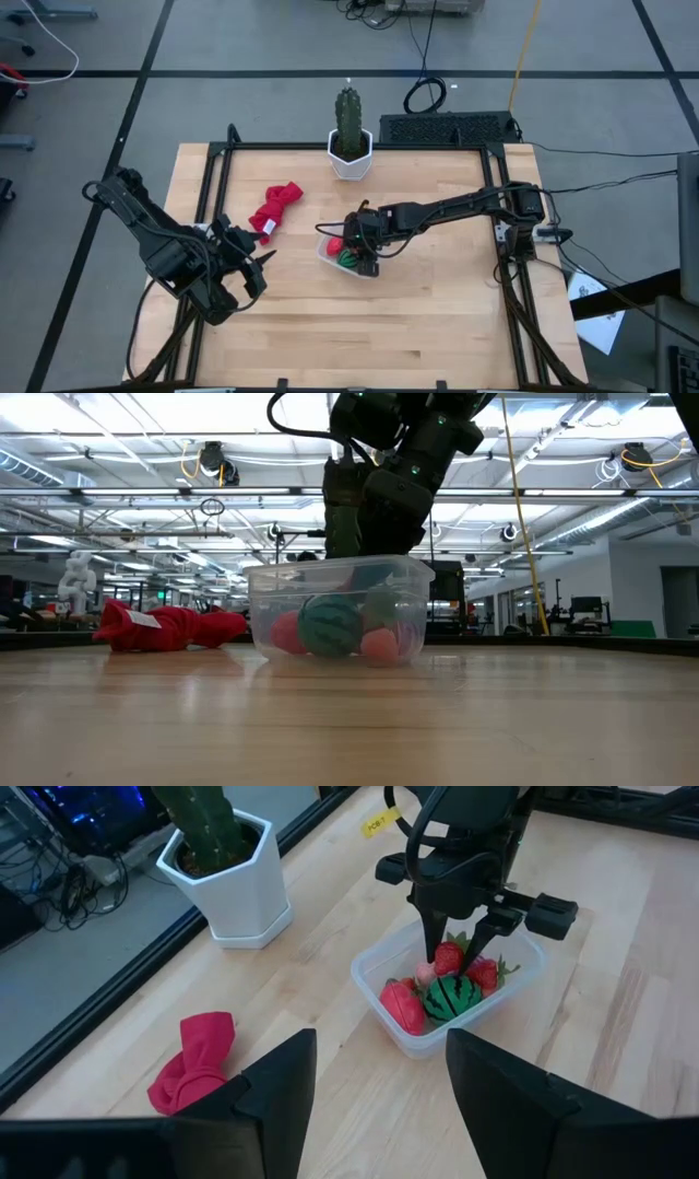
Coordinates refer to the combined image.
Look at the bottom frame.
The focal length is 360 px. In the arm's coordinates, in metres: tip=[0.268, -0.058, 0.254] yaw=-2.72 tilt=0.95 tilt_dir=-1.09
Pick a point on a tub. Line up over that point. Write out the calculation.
Tub: at (377, 973)
Going straight down, the gripper lands at: (389, 1165)
Gap right in the image: about -0.003 m
Gap up in the image: about 0.181 m
Image right, in the arm's axes = (cos(yaw), sin(yaw)) = (cos(-2.72), sin(-2.72)) = (-0.912, -0.409)
Image up, in the arm's axes = (-sin(yaw), cos(yaw)) = (0.409, -0.912)
Move = gap right * image right + gap up * image up = -0.003 * (-0.912, -0.409) + 0.181 * (0.409, -0.912) = (0.077, -0.164) m
New position = tip + move = (0.268, -0.058) + (0.077, -0.164) = (0.345, -0.222) m
Distance to move = sqrt(0.077^2 + (-0.164)^2) = 0.181 m
Already lined up (within 0.02 m)? 0.181 >= 0.02, so no
